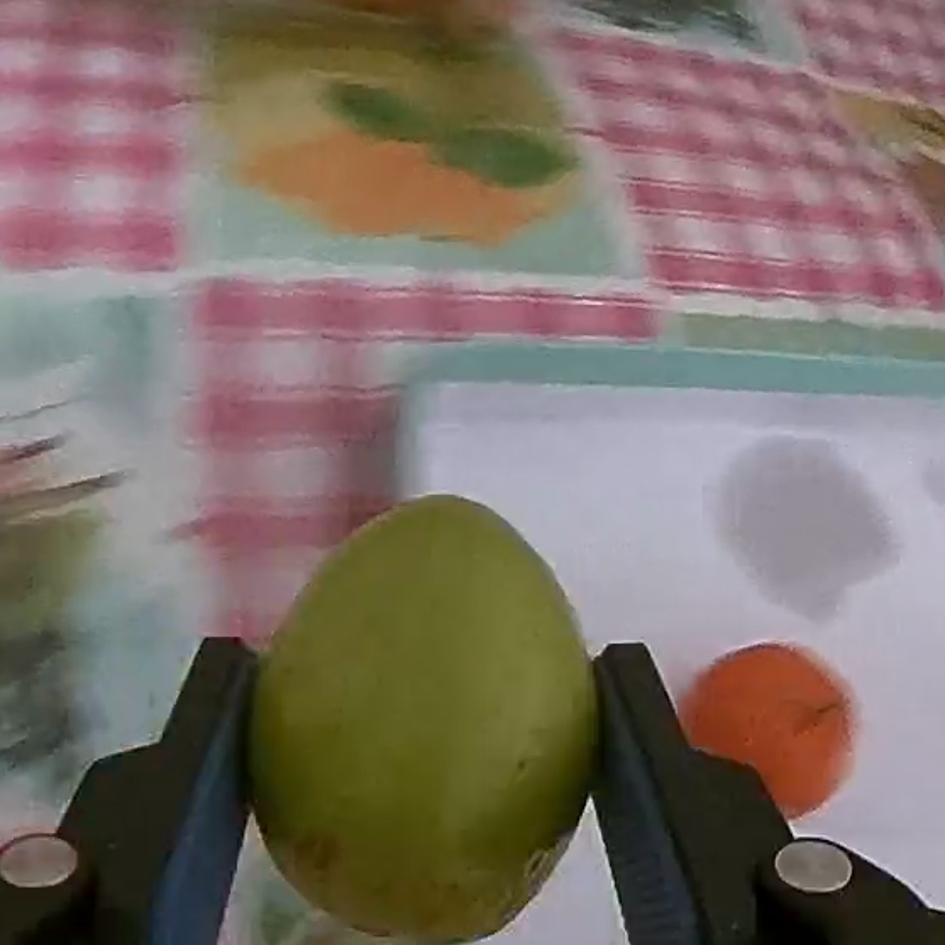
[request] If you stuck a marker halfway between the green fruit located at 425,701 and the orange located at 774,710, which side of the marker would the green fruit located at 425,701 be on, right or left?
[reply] Left.
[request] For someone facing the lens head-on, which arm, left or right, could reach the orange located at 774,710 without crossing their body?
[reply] Left.
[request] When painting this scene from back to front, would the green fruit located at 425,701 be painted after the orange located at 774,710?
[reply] Yes.
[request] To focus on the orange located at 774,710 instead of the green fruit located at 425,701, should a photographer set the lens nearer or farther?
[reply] Farther.
